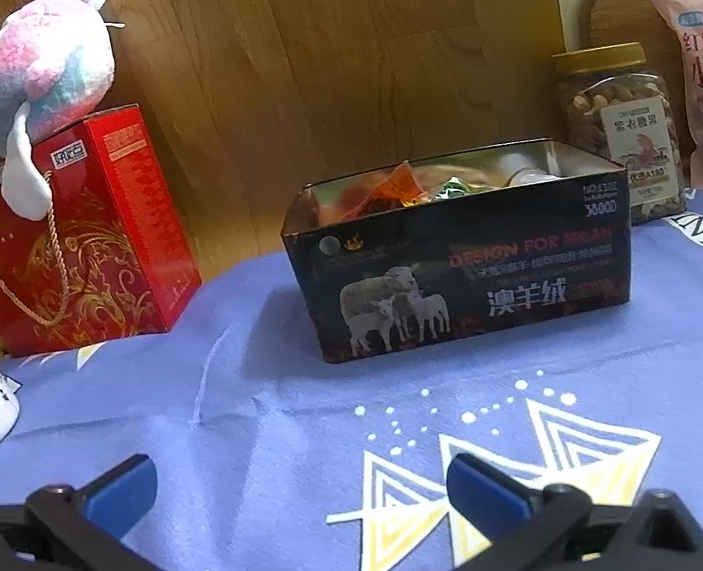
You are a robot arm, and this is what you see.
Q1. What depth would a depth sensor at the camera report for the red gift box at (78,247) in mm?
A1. 347 millimeters

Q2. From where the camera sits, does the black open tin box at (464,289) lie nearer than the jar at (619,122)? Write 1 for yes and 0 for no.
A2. 1

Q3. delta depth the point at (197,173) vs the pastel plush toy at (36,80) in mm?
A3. 192 millimeters

